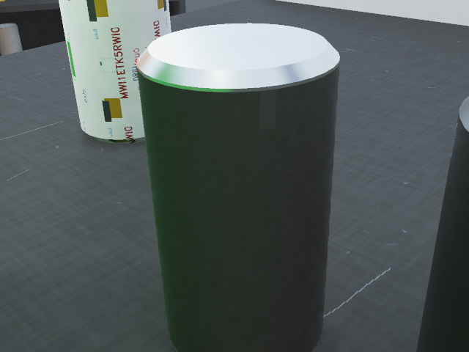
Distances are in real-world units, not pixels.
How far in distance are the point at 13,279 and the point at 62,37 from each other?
165.0cm

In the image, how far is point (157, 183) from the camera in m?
0.180

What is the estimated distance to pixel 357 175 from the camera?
349 millimetres

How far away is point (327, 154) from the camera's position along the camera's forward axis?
175mm

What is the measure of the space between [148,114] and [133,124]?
8.95 inches

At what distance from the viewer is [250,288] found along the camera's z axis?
7.15 inches

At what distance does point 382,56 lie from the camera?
58.3 centimetres

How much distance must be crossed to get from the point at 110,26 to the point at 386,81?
0.901 feet

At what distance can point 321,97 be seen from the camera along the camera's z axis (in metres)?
0.161

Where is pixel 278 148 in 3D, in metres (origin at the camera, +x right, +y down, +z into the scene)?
(0.013, -0.008, 0.159)

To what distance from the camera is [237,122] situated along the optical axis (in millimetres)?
153

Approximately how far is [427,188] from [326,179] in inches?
6.89

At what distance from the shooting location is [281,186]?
6.52 inches

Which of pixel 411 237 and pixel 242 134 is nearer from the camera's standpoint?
pixel 242 134

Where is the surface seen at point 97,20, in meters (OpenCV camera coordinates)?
(-0.090, -0.102, 0.355)

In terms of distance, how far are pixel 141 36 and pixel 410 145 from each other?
20.3 cm

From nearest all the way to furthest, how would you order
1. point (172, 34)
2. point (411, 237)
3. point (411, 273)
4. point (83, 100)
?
1. point (172, 34)
2. point (411, 273)
3. point (411, 237)
4. point (83, 100)

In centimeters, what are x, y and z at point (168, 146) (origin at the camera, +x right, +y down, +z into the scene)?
(-2.0, -0.9, 16.6)

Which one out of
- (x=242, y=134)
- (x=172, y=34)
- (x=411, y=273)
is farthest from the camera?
(x=411, y=273)

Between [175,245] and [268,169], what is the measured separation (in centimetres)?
4.6

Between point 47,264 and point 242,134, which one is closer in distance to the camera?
point 242,134

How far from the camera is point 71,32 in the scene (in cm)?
36.9
